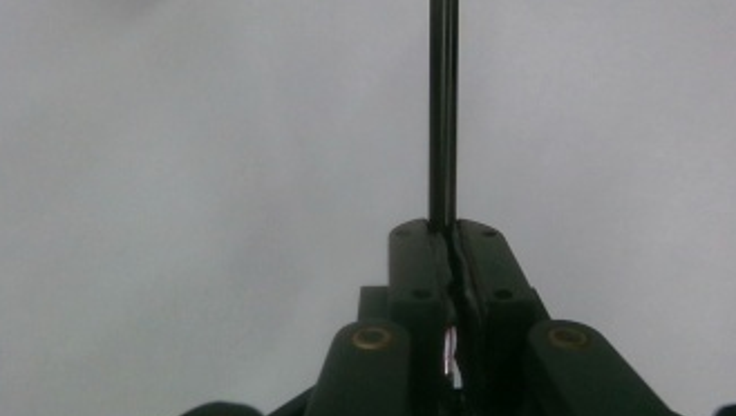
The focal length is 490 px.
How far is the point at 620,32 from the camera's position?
0.611 feet

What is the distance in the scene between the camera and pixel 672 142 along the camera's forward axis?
17.7 cm

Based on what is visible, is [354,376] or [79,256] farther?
[79,256]

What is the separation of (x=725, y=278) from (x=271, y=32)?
0.180m

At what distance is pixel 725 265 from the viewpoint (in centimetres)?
16.6

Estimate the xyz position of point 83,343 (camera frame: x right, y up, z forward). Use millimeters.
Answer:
(-76, -36, 132)

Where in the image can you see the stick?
(441, 97)

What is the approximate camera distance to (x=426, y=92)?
16.6cm

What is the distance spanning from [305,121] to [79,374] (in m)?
0.095

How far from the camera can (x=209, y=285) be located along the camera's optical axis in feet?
0.459

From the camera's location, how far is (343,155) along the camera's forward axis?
15.6cm

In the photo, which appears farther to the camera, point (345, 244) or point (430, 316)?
point (345, 244)

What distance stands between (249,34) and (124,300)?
90 mm

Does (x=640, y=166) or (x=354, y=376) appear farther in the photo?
(x=640, y=166)

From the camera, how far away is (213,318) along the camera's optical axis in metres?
0.138

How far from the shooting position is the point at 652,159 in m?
0.173

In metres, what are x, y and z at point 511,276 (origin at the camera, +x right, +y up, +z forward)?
(0.025, -0.012, 0.083)

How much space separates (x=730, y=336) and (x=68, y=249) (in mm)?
213
